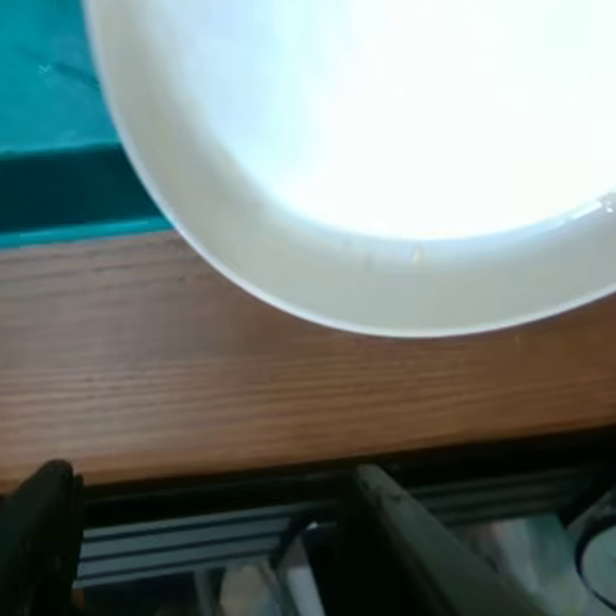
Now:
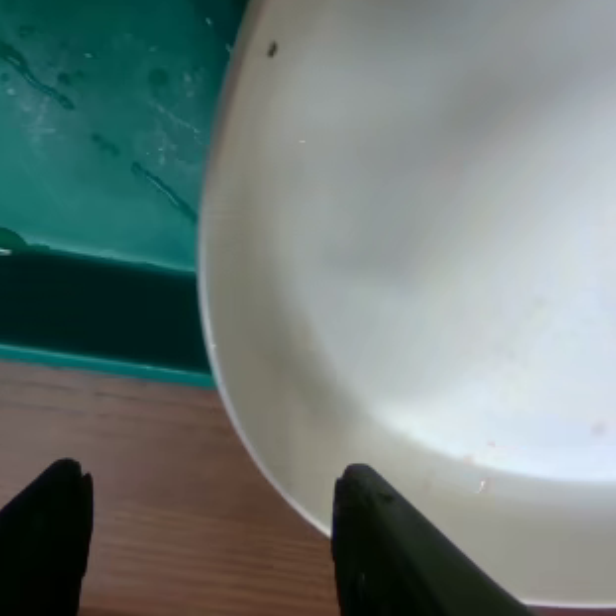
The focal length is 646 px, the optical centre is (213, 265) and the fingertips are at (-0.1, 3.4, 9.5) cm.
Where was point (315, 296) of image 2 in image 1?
[223, 124]
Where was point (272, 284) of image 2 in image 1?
[189, 126]
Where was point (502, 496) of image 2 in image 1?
[436, 259]
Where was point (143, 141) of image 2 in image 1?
[59, 44]
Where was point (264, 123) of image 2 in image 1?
[136, 0]
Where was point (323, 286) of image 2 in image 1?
[225, 113]
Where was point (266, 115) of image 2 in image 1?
out of view
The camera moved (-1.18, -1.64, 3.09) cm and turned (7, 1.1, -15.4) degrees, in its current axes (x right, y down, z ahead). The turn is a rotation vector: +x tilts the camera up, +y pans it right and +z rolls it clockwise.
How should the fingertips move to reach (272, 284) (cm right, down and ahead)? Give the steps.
Match in image 1: (189, 126)
Lens distortion: small
Without the rotation = (189, 126) rotated by (-7, -1.1, 15.4) degrees = (204, 203)
Shift in y = 203 − 284 = -81 px
Pixels from centre = 203 − 265 = -62 px
Depth = (focal length × move down − pixels from centre × move ahead) ÷ shift = (646 × (-1.64) − (-62) × 3.09) ÷ (-81) = (-1059.44 − (-191.58)) ÷ (-81) = -867.86 ÷ (-81) = 10.7 cm
Right of the camera = (x − centre x) × depth ÷ focal length = (272 − 213) × 10.7 ÷ 646 = 1.0 cm
Down from the camera = (y − centre y) × depth ÷ focal length = (284 − 265) × 10.7 ÷ 646 = 0.3 cm
Offset = (right, down, depth) − fingertips = (1.0, 0.3, 10.7) − (-0.1, 3.4, 9.5) = (1.1, -3.1, 1.2) cm
Between the fingers? no
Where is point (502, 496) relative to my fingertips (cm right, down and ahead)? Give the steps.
Match in image 1: (436, 259)
Lens distortion: small
Without the rotation = (436, 259) rotated by (-7, -1.1, 15.4) degrees = (408, 395)
Shift in y = 395 − 496 = -101 px
Pixels from centre = 395 − 265 = 130 px
Depth = (focal length × move down − pixels from centre × move ahead) ÷ shift = (646 × (-1.64) − 130 × 3.09) ÷ (-101) = (-1059.44 − 401.7) ÷ (-101) = -1461.14 ÷ (-101) = 14.5 cm
Right of the camera = (x − centre x) × depth ÷ focal length = (502 − 213) × 14.5 ÷ 646 = 6.5 cm
Down from the camera = (y − centre y) × depth ÷ focal length = (496 − 265) × 14.5 ÷ 646 = 5.2 cm
Offset = (right, down, depth) − fingertips = (6.5, 5.2, 14.5) − (-0.1, 3.4, 9.5) = (6.6, 1.8, 5.0) cm
Between the fingers? no
